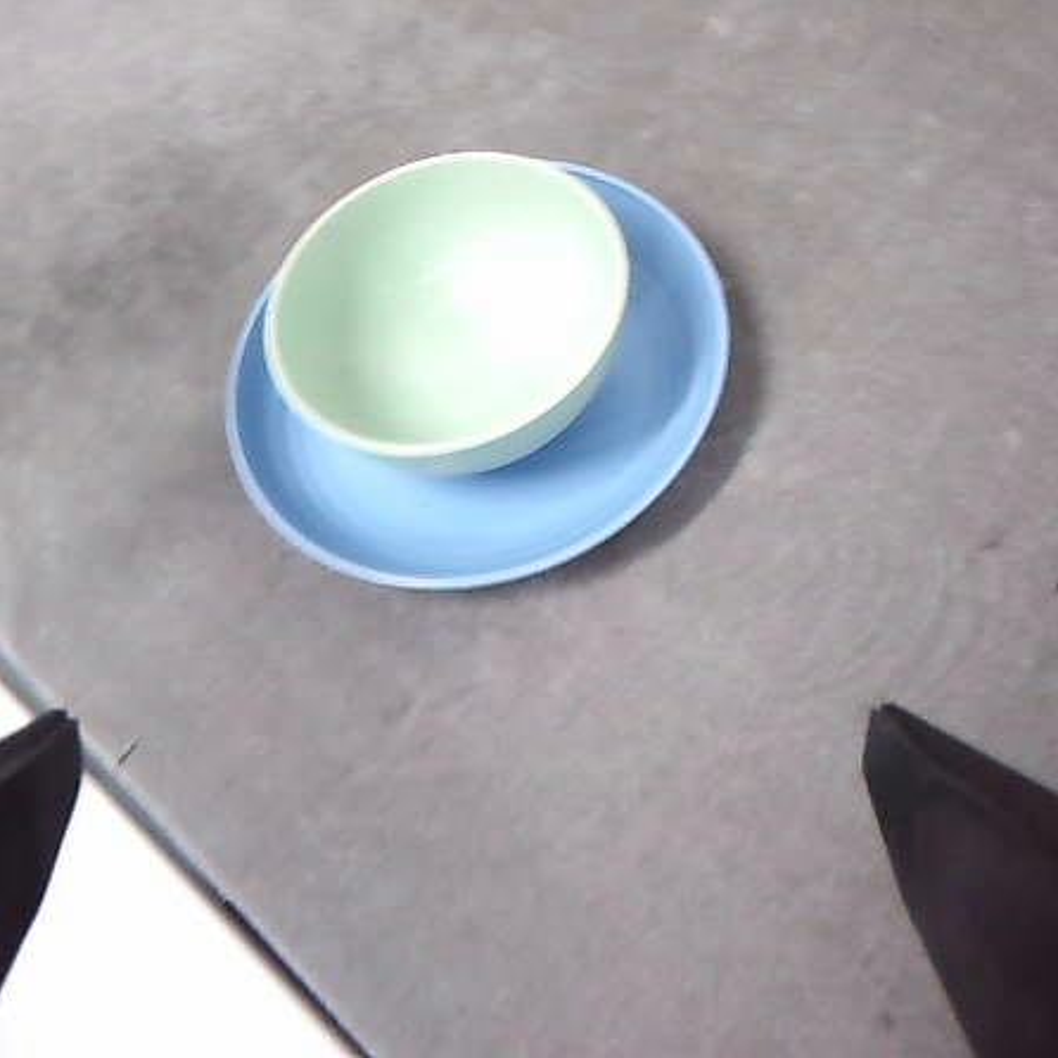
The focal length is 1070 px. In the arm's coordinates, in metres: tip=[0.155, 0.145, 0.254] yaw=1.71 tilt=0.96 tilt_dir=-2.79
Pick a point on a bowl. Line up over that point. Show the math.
Bowl: pixel (449, 311)
Where the gripper would land: (690, 994)
Error right in the image ~ -0.072 m
Error up in the image ~ 0.253 m
Image right, in the arm's axes = (cos(yaw), sin(yaw)) = (cos(1.71), sin(1.71)) = (-0.139, 0.990)
Image up, in the arm's axes = (-sin(yaw), cos(yaw)) = (-0.990, -0.139)
Move = error right * image right + error up * image up = -0.072 * (-0.139, 0.990) + 0.253 * (-0.990, -0.139) = (-0.240, -0.106) m
New position = tip + move = (0.155, 0.145) + (-0.240, -0.106) = (-0.085, 0.039) m
Length of the move = sqrt((-0.240)**2 + (-0.106)**2) = 0.262 m
Lined up before the move (within 0.02 m)? 0.262 >= 0.02, so no
